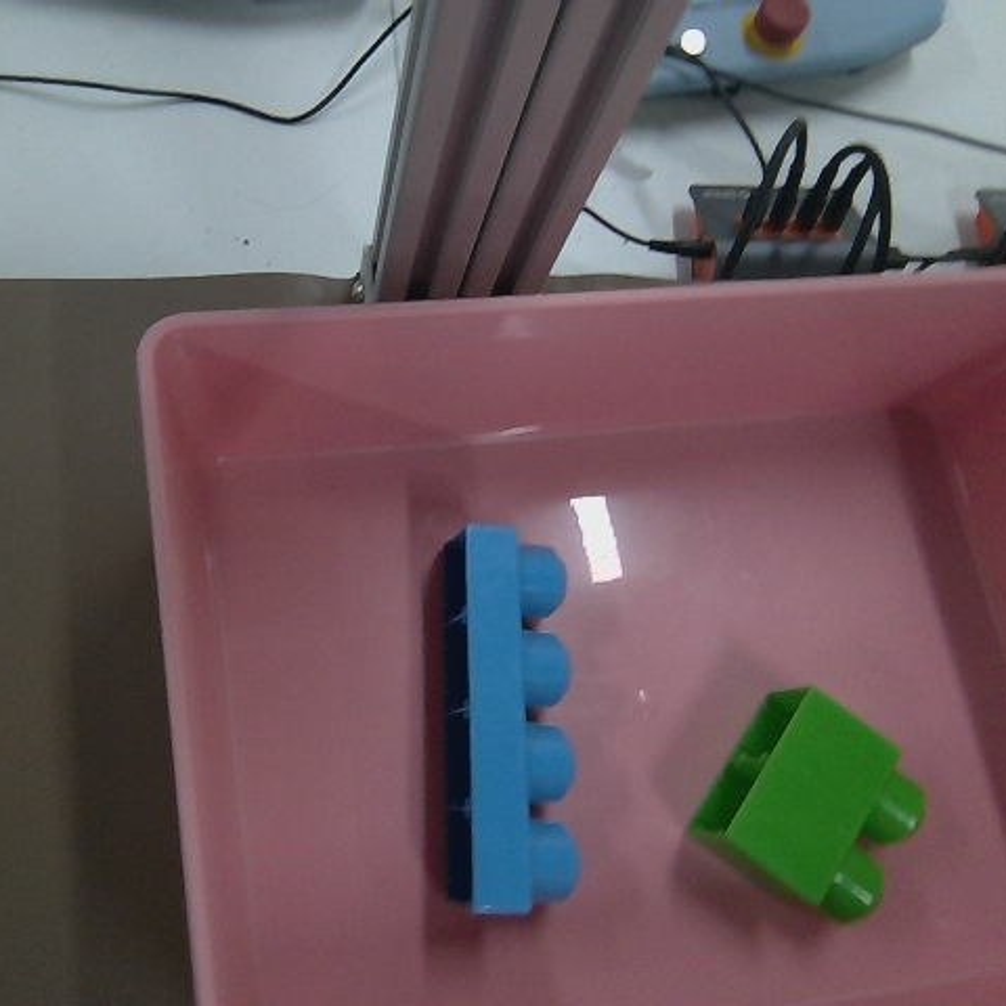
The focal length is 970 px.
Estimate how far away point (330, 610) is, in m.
0.364
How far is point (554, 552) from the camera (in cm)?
36.2
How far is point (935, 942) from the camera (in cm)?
34.9
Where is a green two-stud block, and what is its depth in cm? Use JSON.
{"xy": [807, 786], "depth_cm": 33.8}
